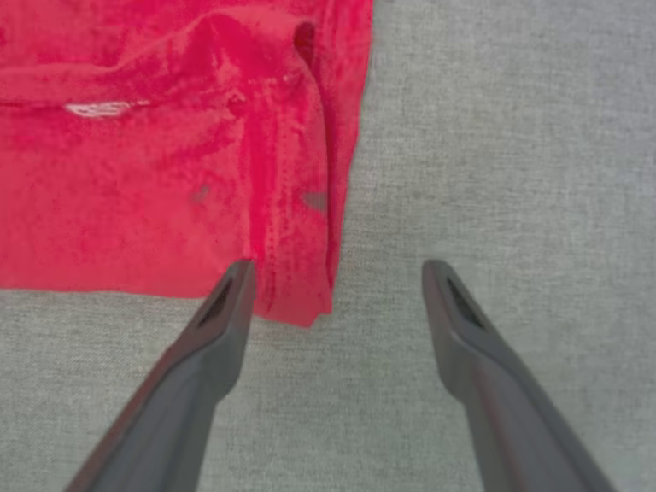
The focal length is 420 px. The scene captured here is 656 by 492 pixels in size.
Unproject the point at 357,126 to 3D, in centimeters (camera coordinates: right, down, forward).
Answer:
(1.0, -4.1, 14.3)

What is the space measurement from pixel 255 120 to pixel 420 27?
68 mm

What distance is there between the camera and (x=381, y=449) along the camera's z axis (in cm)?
14.9

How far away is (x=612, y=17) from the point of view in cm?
15.1

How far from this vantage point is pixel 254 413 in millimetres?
147

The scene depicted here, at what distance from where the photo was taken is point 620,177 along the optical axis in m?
0.149

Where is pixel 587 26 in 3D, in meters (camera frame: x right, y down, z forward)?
(0.096, -0.081, 0.150)

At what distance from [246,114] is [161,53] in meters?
0.031

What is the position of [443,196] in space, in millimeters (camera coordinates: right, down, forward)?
(41, -18, 146)

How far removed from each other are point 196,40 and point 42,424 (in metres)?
0.142

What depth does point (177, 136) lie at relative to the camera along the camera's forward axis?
13.8 cm

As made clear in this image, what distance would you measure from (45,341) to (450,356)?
13.7cm

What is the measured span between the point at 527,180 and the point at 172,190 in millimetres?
123

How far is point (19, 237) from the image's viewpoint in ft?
0.453

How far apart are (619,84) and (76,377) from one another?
22.2 centimetres

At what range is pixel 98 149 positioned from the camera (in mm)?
139

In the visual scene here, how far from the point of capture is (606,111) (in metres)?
0.149

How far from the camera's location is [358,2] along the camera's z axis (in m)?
0.142
